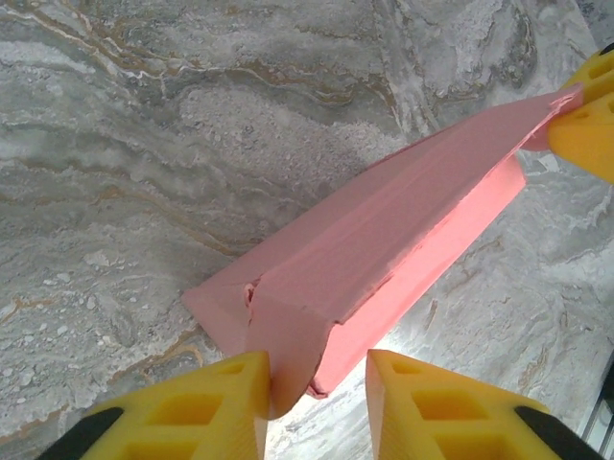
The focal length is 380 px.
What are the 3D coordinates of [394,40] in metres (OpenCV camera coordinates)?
(0.068, -0.156, 0.307)

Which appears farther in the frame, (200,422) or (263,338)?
(263,338)

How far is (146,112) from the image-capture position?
0.204 m

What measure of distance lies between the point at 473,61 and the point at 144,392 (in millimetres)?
390

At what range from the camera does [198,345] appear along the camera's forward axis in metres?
0.198

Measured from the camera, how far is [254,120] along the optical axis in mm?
235

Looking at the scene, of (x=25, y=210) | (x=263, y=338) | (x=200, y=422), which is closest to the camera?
(x=200, y=422)

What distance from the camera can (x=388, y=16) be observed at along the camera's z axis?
307 millimetres

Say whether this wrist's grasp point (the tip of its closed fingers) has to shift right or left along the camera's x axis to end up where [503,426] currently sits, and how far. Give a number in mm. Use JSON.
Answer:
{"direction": "right", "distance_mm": 28}

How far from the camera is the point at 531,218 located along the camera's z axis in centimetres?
36.0

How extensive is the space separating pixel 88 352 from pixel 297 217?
0.432 feet

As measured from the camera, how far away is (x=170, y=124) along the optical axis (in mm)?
209

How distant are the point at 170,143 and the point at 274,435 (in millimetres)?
174

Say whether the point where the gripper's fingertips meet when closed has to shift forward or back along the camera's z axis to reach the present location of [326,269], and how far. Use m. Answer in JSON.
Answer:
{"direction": "forward", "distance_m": 0.019}

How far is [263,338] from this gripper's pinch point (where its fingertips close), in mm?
23

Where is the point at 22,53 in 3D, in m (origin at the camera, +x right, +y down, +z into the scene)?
(-0.140, -0.086, 0.180)

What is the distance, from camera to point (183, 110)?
0.701 feet

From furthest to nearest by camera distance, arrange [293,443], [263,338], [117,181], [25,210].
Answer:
[293,443] > [117,181] > [25,210] > [263,338]

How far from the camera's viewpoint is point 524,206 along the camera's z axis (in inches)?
14.10

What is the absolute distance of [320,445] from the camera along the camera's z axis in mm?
223

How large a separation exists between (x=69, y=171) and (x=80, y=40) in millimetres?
70

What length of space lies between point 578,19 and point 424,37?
302mm

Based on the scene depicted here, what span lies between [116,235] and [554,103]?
210 millimetres

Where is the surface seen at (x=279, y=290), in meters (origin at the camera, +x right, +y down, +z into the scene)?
(-0.009, 0.018, 0.110)

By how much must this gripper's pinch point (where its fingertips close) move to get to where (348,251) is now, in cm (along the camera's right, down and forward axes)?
(1.0, -2.9, 2.4)

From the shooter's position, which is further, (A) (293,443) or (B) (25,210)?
(A) (293,443)

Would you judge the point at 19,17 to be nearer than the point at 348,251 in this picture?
No
